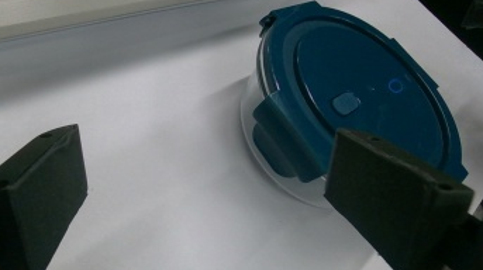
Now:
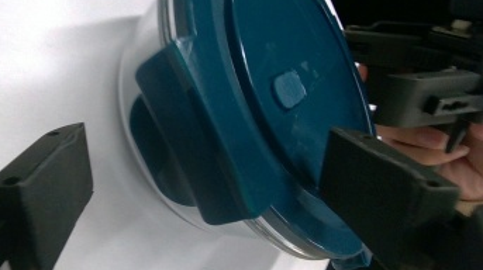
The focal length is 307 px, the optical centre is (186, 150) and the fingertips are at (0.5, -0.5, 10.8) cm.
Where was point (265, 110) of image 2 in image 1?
[327, 119]
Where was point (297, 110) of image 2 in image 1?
[354, 115]
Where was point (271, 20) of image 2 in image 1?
[329, 65]
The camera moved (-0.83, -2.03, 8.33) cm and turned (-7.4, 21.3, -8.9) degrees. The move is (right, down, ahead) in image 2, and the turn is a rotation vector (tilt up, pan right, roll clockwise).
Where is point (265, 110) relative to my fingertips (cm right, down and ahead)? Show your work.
In image 1: (327, 119)
Lens distortion: small
With the camera's turn undone = (327, 119) rotated by (7.4, -21.3, 8.9) degrees = (211, 95)
Disparity in x = 211 − 265 = -54 px
Pixels from centre = 211 − 186 = 25 px
Depth = (focal length × move right − pixels from centre × move ahead) / disparity = (307 × (-0.83) − 25 × 8.33) / (-54) = (-254.81 − 208.25) / (-54) = -463.06 / (-54) = 8.6 cm
Right of the camera = (x − centre x) × depth / focal length = (265 − 186) × 8.6 / 307 = 2.2 cm
Down from the camera = (y − centre y) × depth / focal length = (110 − 150) × 8.6 / 307 = -1.1 cm
Offset = (right, down, depth) − fingertips = (2.2, -1.1, 8.6) − (0.5, -0.5, 10.8) = (1.7, -0.6, -2.2) cm
Would closing now pinch that exact spot? maybe
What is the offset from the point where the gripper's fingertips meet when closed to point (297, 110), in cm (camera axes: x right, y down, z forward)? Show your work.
In image 1: (354, 115)
Lens distortion: small
With the camera's turn undone = (354, 115) rotated by (7.4, -21.3, 8.9) degrees = (233, 96)
Disparity in x = 233 − 297 = -64 px
Pixels from centre = 233 − 186 = 47 px
Depth = (focal length × move right − pixels from centre × move ahead) / disparity = (307 × (-0.83) − 47 × 8.33) / (-64) = (-254.81 − 391.51) / (-64) = -646.32 / (-64) = 10.1 cm
Right of the camera = (x − centre x) × depth / focal length = (297 − 186) × 10.1 / 307 = 3.7 cm
Down from the camera = (y − centre y) × depth / focal length = (110 − 150) × 10.1 / 307 = -1.3 cm
Offset = (right, down, depth) − fingertips = (3.7, -1.3, 10.1) − (0.5, -0.5, 10.8) = (3.2, -0.8, -0.7) cm
Would closing now pinch that exact spot? maybe
